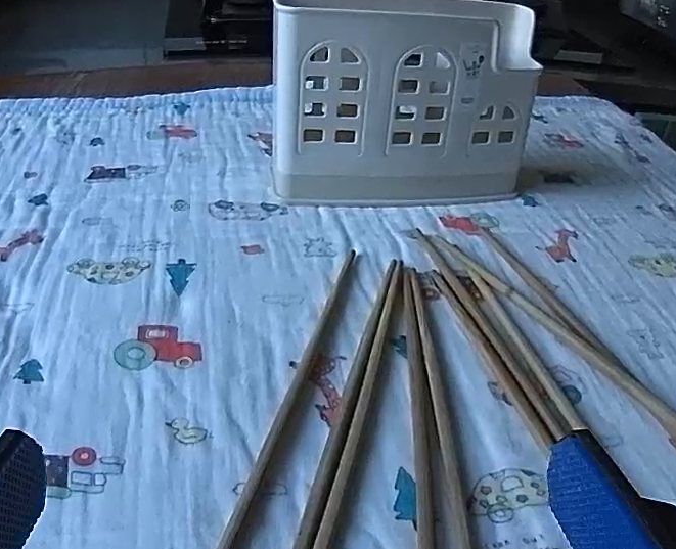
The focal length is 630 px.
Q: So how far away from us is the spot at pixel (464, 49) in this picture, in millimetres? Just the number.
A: 398
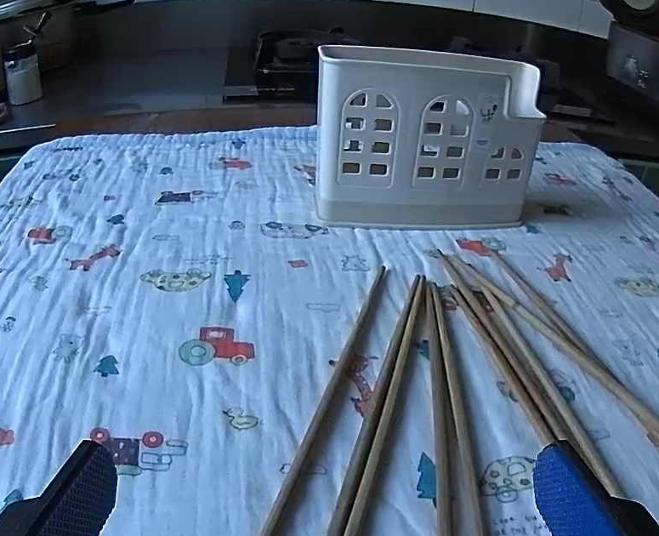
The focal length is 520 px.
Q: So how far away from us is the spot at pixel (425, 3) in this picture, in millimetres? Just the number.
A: 1172
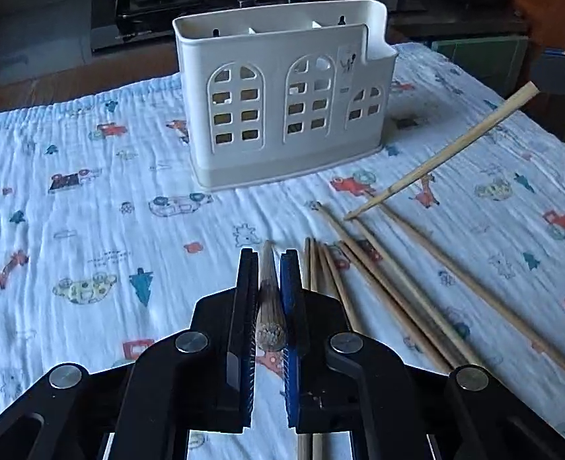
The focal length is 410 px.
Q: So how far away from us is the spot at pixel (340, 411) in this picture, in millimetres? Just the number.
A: 69
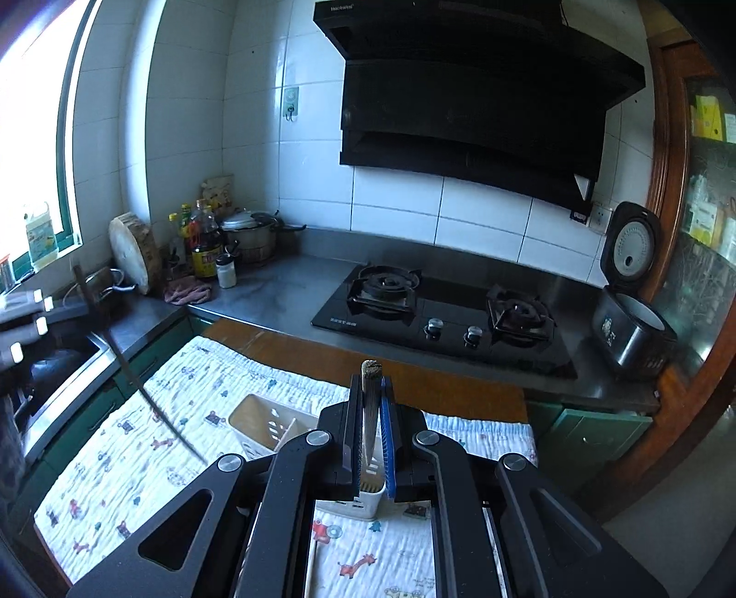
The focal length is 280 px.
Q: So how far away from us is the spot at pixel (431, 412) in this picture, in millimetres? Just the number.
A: 498
